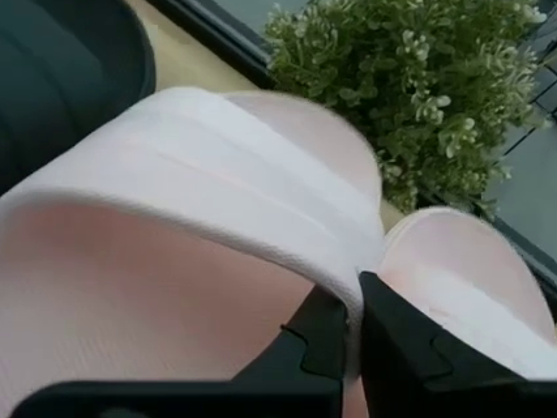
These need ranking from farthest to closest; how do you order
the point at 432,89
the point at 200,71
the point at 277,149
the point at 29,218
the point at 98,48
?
the point at 200,71 → the point at 432,89 → the point at 98,48 → the point at 277,149 → the point at 29,218

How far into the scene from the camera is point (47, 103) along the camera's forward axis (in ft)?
0.407

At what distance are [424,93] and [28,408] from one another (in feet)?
0.729

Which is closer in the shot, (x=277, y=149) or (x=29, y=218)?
(x=29, y=218)

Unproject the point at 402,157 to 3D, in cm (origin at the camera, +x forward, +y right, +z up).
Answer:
(22.8, 6.8, 2.8)

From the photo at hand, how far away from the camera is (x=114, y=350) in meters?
0.110

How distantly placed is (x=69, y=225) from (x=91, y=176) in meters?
0.020

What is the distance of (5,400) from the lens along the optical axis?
0.101 metres

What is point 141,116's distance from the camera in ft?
0.381

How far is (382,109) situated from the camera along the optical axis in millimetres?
235

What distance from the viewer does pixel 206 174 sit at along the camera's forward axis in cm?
10.2

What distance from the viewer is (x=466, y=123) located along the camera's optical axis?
207 mm

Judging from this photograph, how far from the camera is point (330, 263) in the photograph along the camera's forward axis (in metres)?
0.093

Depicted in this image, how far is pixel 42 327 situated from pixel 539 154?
2449 mm

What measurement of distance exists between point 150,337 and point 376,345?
63 millimetres

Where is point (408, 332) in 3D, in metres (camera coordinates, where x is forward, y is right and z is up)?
(0.070, 0.022, -0.021)

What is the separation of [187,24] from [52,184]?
15.49 inches

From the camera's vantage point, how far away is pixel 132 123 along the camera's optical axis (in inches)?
4.40

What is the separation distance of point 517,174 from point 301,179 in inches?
84.51

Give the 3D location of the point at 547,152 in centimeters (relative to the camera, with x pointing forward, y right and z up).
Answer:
(211.9, 140.8, 29.8)

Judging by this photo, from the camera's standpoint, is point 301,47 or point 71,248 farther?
point 301,47

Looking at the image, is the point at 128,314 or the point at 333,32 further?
the point at 333,32

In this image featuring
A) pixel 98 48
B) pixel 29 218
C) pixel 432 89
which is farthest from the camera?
pixel 432 89
